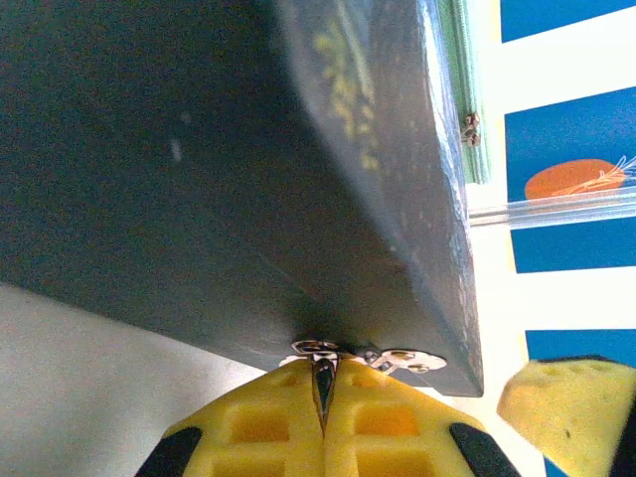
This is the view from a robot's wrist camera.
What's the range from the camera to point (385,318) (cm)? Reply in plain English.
Seen from the camera, point (385,318) lies at a depth of 7.4 cm.
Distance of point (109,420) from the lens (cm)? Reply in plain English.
Looking through the camera, point (109,420) is about 8.6 cm away.
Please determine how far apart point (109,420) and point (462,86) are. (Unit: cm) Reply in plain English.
In the real scene, point (109,420) and point (462,86) are separated by 25.7 cm, point to point.
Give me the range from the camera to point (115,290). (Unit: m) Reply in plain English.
Point (115,290) is at a depth of 0.074 m.
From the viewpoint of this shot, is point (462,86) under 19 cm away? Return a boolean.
False
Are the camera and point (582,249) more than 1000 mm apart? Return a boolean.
False
